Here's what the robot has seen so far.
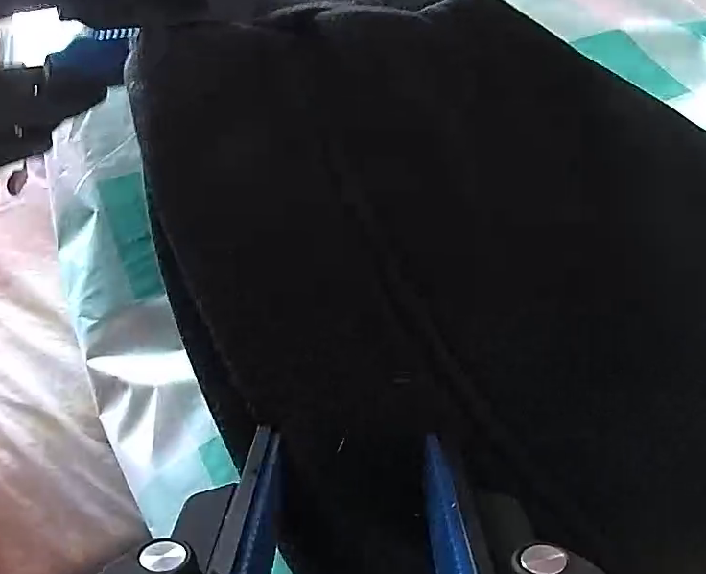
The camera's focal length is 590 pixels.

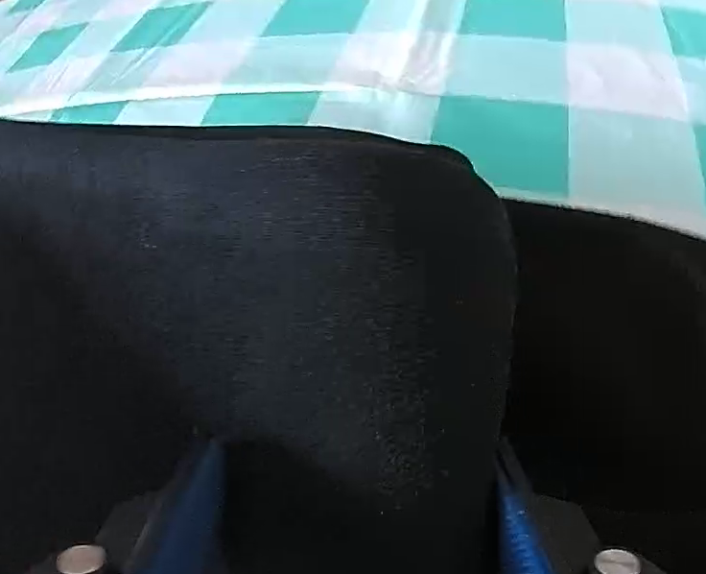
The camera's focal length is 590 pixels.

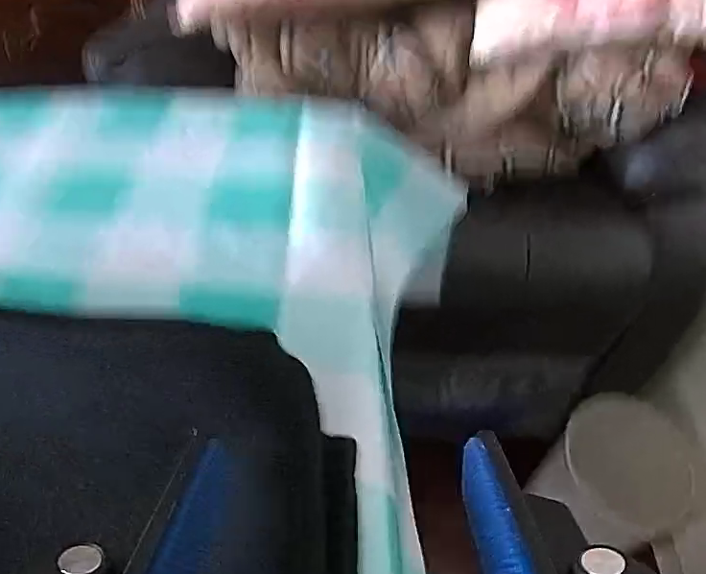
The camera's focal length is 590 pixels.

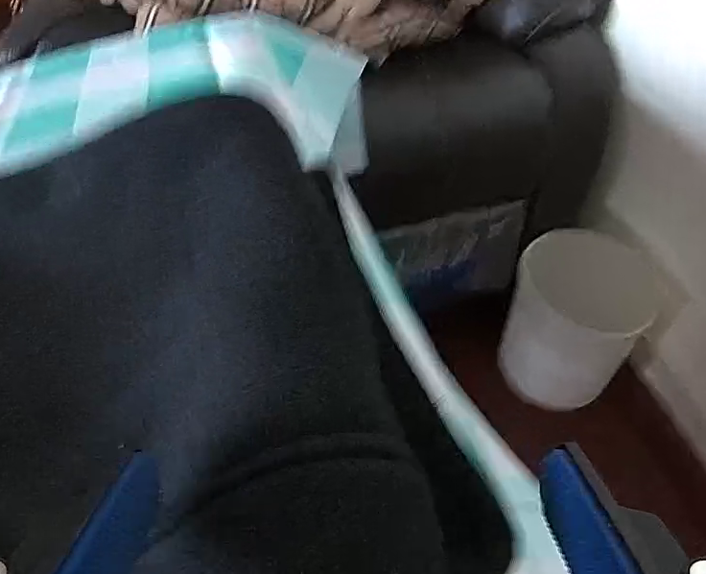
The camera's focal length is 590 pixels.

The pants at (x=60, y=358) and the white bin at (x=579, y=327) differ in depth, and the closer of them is the pants.
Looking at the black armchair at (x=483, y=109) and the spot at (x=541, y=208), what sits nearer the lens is the black armchair at (x=483, y=109).
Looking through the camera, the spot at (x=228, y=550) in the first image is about 8.0 cm away.
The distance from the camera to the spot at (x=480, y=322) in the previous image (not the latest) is 74.7 cm.
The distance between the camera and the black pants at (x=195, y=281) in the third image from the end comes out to 12.9 cm.
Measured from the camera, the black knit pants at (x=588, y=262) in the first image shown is 15.9 cm away.
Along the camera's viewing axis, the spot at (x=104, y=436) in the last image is 17.3 cm out.
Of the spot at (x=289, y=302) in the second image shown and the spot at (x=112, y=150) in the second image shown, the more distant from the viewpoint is the spot at (x=112, y=150) in the second image shown.
